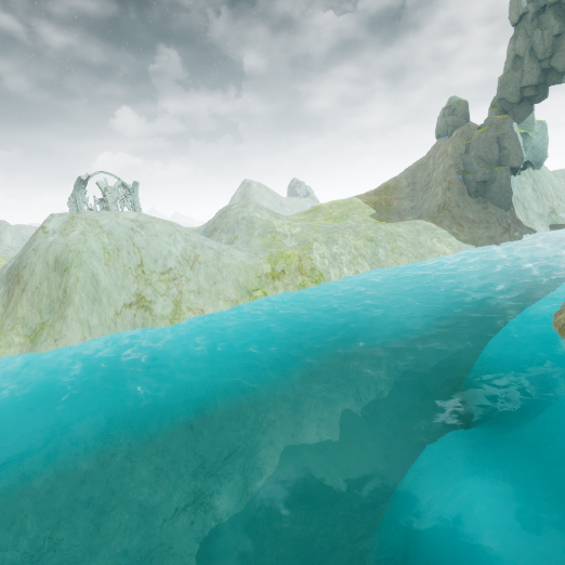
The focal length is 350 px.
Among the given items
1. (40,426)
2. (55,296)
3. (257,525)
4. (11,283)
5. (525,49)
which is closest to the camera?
(257,525)

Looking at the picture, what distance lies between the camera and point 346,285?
31291 millimetres

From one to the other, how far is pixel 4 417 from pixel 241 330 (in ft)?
45.2

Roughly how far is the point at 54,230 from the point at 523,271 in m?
43.9

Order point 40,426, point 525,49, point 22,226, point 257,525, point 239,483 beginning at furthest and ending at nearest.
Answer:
point 22,226, point 525,49, point 40,426, point 239,483, point 257,525

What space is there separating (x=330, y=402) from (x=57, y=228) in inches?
918

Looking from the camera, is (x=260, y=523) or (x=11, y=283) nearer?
(x=260, y=523)

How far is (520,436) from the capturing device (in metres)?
11.3

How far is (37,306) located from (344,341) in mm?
21987

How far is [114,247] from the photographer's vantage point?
87.4 ft

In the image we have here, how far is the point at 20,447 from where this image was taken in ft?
62.3

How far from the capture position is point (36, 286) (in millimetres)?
25433

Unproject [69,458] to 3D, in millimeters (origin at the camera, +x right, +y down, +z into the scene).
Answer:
(-10766, 8898, 19167)

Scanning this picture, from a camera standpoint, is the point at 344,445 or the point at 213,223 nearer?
the point at 344,445

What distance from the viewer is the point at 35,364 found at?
23399 mm

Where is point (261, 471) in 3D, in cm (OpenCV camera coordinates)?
(-99, 956, 1845)

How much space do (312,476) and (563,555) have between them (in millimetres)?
12759

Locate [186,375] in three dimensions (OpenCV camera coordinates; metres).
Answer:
(-5.83, 5.64, 22.35)

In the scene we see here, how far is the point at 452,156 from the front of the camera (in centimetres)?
4303

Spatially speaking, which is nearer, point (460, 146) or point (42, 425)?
point (42, 425)

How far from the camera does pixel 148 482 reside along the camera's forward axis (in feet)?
60.7

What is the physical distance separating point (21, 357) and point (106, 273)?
7.18m

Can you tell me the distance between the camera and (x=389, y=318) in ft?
89.9
